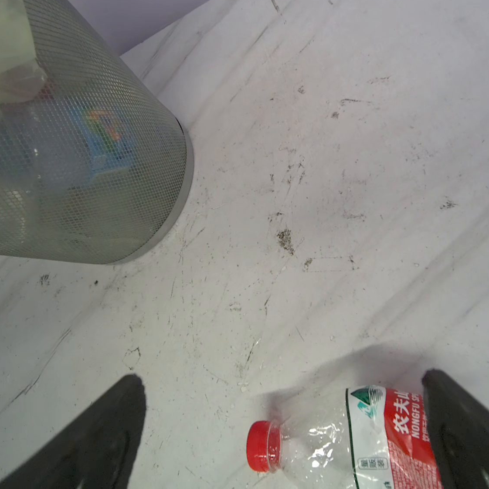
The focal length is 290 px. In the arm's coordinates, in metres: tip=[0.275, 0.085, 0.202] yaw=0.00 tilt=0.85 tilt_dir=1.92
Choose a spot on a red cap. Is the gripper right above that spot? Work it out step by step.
Red cap: at (265, 435)
Going straight down, the gripper lands at: (355, 345)
Error right in the picture: about -0.069 m
Error up in the picture: about -0.060 m
Picture right, in the arm's axes = (cos(yaw), sin(yaw)) = (cos(0.00), sin(0.00)) = (1.000, 0.000)
Picture up, in the arm's axes = (-sin(yaw), cos(yaw)) = (0.000, 1.000)
Move = error right * picture right + error up * picture up = -0.069 * (1.000, 0.000) + (-0.060) * (0.000, 1.000) = (-0.069, -0.060) m
Target = tip + move = (0.275, 0.085) + (-0.069, -0.060) = (0.206, 0.025) m
Distance to move = sqrt((-0.069)^2 + (-0.060)^2) = 0.091 m
Lined up (within 0.02 m)? 0.091 >= 0.02, so no
